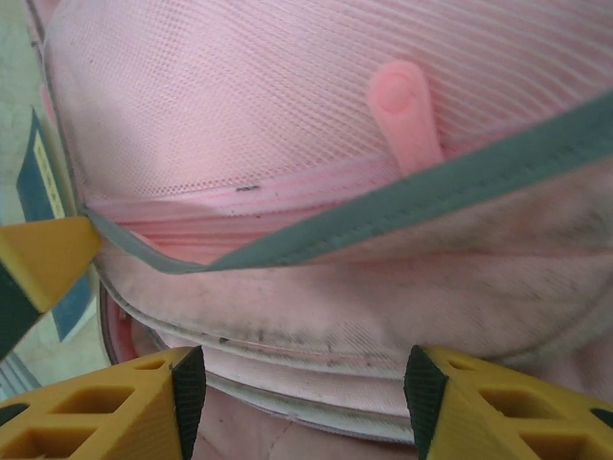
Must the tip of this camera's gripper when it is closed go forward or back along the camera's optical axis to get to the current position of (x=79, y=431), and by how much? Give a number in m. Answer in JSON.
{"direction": "back", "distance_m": 0.035}

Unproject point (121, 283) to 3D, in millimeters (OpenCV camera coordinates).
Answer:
(-79, 23, 158)

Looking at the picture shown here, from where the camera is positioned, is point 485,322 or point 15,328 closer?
point 485,322

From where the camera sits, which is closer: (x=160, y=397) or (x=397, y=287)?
(x=160, y=397)

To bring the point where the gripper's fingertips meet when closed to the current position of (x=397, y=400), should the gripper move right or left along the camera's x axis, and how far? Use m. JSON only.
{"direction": "right", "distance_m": 0.024}

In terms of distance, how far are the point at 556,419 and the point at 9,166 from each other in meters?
0.57

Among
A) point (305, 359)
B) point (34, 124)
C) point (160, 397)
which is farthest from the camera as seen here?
point (34, 124)

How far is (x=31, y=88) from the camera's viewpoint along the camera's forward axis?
37.5cm

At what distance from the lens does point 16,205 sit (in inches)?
17.52

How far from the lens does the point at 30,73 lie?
0.37 m

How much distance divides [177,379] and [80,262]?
9.9 cm

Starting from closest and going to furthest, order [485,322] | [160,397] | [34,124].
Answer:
[160,397] < [485,322] < [34,124]

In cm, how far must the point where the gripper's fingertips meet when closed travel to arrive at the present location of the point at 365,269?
3.2

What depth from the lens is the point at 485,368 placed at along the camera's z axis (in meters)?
0.08

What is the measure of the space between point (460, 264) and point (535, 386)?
3.2 cm

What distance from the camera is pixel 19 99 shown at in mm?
403

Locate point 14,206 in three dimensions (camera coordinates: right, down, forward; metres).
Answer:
(-0.358, -0.028, 0.452)

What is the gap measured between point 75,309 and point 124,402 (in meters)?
0.33

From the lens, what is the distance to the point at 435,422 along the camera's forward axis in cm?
7.6

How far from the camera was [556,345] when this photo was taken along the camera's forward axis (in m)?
0.08

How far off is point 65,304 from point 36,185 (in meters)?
0.12

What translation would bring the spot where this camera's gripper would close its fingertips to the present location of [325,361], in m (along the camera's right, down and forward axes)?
(0.004, 0.004, 0.017)

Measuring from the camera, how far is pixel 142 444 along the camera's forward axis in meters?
0.06

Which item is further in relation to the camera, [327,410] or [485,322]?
[327,410]

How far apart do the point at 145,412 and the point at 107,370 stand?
20 mm

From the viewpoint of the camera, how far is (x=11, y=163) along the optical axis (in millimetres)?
445

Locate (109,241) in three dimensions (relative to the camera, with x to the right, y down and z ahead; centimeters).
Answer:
(-8.6, 0.6, 16.1)
